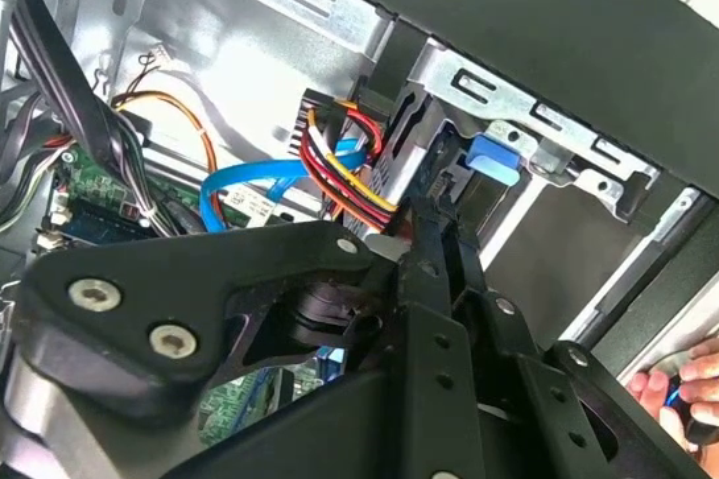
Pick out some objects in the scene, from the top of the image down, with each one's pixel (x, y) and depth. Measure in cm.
blue plastic latch: [486, 156], 15.7 cm
blue flat cable: [272, 169], 20.7 cm
green circuit board: [86, 181], 30.1 cm
green circuit board: [224, 409], 40.5 cm

